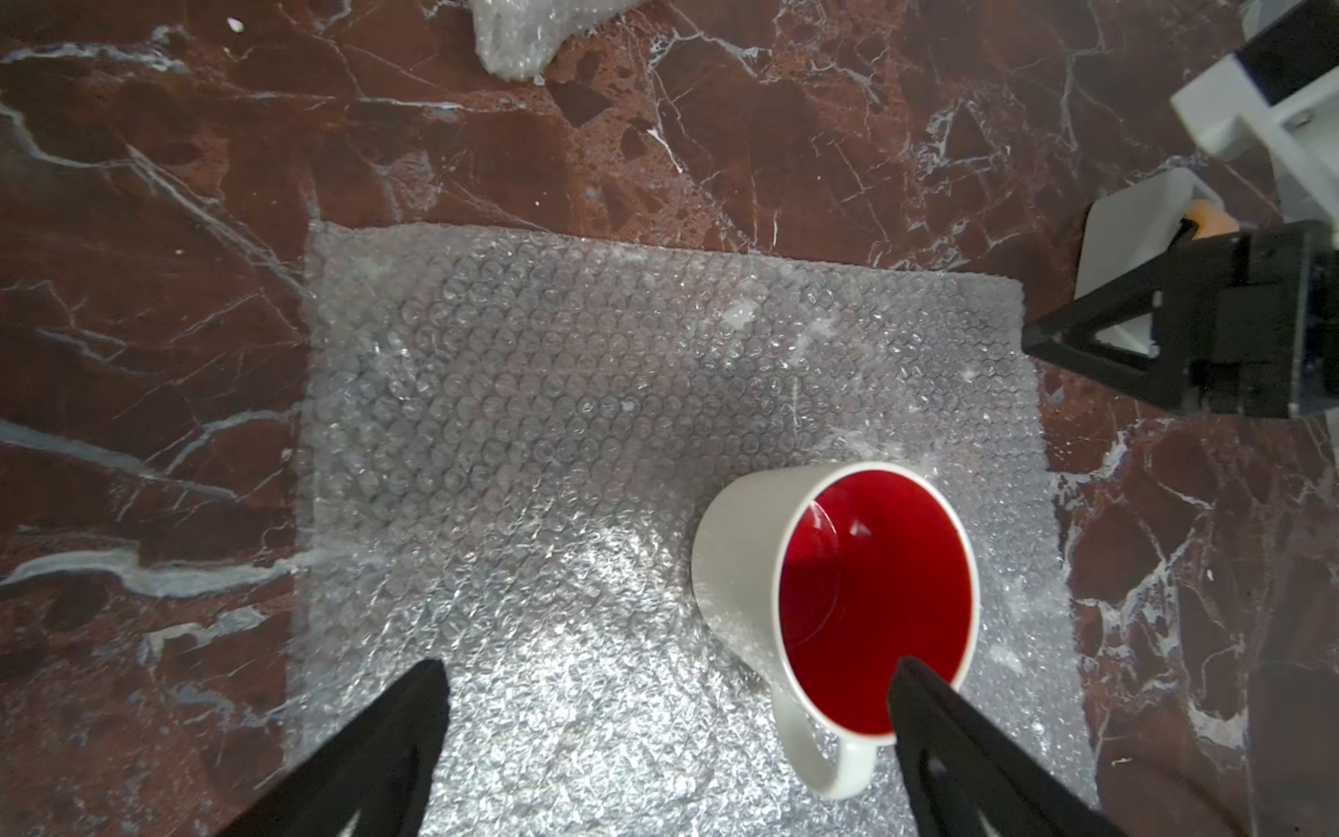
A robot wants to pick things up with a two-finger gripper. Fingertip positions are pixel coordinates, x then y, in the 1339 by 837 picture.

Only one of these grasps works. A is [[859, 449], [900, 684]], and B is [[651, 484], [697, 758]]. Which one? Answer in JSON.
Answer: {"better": "A", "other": "misses"}

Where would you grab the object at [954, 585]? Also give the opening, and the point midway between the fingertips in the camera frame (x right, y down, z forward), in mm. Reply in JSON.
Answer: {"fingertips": [[722, 666], [919, 656]], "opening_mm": 89, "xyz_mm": [63, 89, 181]}

